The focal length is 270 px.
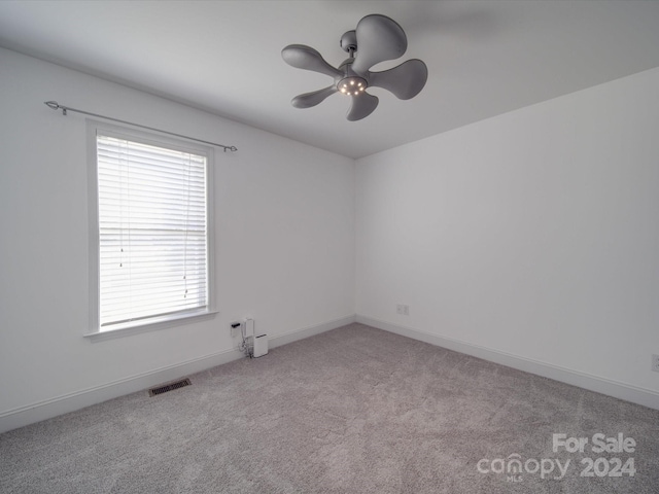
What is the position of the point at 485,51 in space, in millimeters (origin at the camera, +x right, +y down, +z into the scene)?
(1068, -1336, 1816)

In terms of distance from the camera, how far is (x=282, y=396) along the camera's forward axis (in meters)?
2.23

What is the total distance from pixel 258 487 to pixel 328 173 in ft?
11.3

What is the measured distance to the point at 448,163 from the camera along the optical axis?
318 cm

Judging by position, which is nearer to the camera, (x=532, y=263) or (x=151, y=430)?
(x=151, y=430)

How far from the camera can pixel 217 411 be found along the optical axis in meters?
2.04

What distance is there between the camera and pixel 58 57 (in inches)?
74.2

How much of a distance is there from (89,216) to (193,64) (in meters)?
1.43

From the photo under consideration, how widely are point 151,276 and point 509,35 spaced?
326cm

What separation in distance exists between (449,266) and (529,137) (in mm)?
1519

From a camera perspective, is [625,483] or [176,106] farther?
[176,106]

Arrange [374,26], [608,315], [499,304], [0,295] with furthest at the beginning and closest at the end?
[499,304] > [608,315] > [0,295] > [374,26]

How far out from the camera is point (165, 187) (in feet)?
8.11

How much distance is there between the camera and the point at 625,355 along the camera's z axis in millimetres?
2141

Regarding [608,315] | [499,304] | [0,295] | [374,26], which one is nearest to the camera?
[374,26]

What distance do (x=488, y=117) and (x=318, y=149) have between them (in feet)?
6.78

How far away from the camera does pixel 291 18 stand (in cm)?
155

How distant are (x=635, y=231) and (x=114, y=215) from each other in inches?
166

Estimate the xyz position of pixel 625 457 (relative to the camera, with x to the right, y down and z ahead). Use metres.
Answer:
(1.77, 1.26, 1.59)

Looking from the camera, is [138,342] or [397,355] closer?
[138,342]

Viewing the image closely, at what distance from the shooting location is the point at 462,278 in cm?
309

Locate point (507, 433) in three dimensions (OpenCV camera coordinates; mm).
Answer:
(1187, 1249, 1772)

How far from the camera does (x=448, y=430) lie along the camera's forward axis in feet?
5.92
